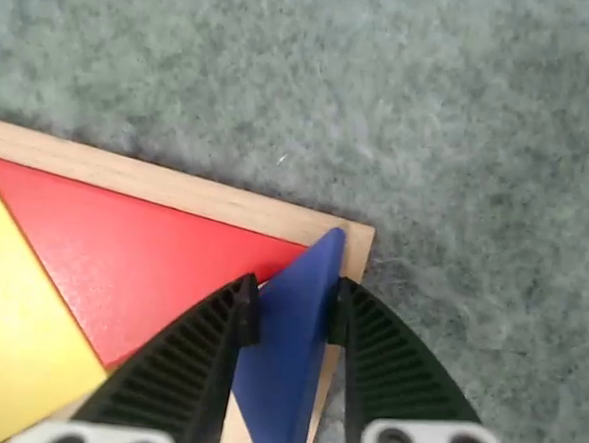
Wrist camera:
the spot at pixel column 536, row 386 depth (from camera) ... 5.4 in
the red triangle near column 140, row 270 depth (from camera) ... 4.9 in
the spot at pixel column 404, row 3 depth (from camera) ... 5.0 in
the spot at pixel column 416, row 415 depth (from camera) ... 3.2 in
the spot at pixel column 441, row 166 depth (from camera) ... 5.2 in
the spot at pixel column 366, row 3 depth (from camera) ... 5.0 in
